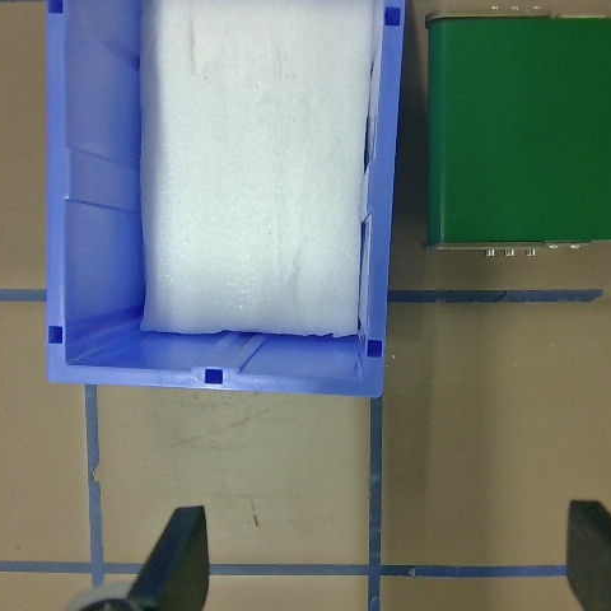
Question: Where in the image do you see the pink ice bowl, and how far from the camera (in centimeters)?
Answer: Not in the image.

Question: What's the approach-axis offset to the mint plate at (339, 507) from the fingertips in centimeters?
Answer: Not visible.

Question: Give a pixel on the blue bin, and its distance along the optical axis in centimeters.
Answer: (92, 253), 38.0 cm

